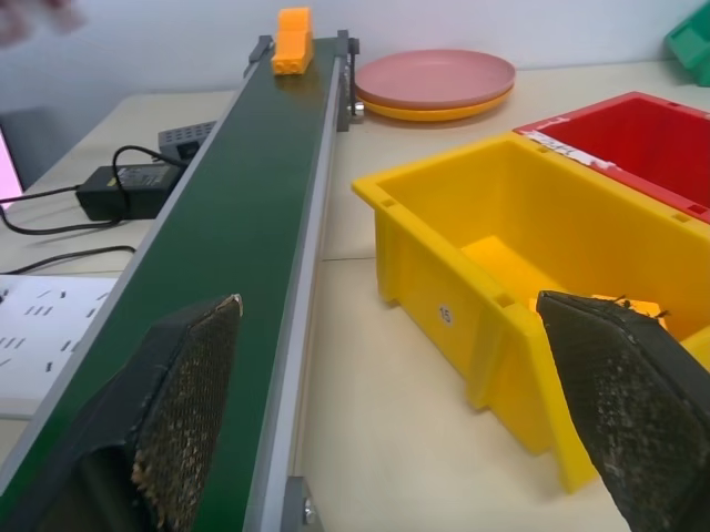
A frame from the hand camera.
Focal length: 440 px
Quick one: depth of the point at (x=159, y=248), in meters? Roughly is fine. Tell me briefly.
The z-distance from the camera to the point at (x=159, y=248) is 0.23 m.

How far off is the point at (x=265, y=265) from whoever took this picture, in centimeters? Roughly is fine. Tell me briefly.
Looking through the camera, the point at (x=265, y=265) is about 22 cm away.

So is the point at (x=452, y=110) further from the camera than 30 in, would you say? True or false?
false

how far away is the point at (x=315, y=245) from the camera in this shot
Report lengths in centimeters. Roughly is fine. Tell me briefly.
Looking through the camera, the point at (x=315, y=245) is about 23 cm away.

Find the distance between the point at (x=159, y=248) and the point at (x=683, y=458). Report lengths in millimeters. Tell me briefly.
Between the point at (x=159, y=248) and the point at (x=683, y=458), the distance is 233 mm.

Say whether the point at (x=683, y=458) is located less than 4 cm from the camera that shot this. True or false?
false

